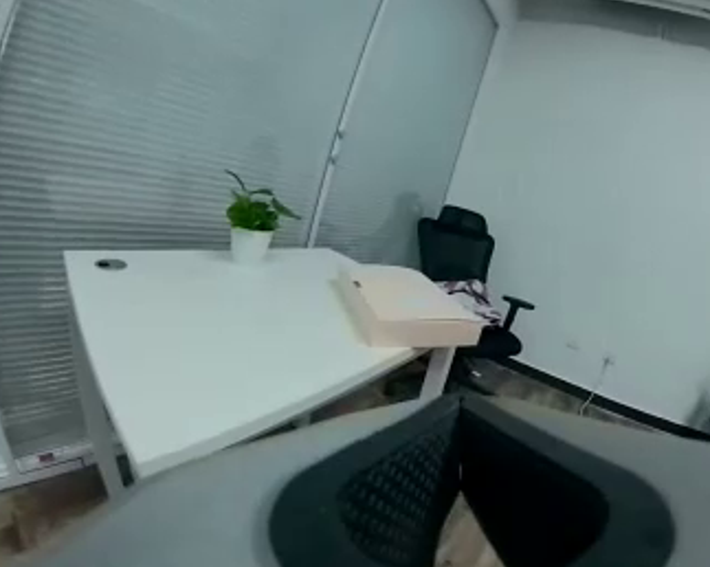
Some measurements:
Operator: The spot at pixel [649, 95] or the spot at pixel [344, 385]: which one is farther away from the camera?
Robot: The spot at pixel [649, 95].
Operator: Need depth of the spot at pixel [535, 280] from the camera. Use m.
Robot: 1.98 meters.
Operator: Estimate the camera's range to the spot at pixel [511, 25]. Use m.
Robot: 1.78 meters.
Operator: What depth does the camera see the spot at pixel [251, 141] at, in m?
Robot: 1.03 meters.
